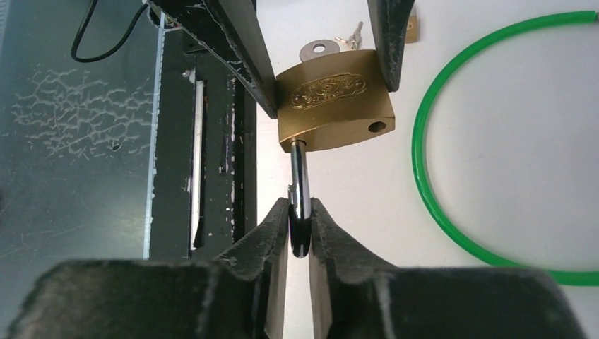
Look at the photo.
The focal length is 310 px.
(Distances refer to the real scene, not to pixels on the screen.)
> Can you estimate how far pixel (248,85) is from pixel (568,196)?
Close to 13.6 inches.
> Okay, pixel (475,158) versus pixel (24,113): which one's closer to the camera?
Pixel (475,158) is closer to the camera.
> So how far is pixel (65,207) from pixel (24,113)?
~7.7 inches
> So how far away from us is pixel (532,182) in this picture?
Close to 12.3 inches.
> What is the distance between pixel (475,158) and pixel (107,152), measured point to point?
Best guess: 19.3 inches.
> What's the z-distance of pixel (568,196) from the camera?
Looks like 11.9 inches.
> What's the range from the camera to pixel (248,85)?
The camera is 4.7 inches from pixel (248,85).
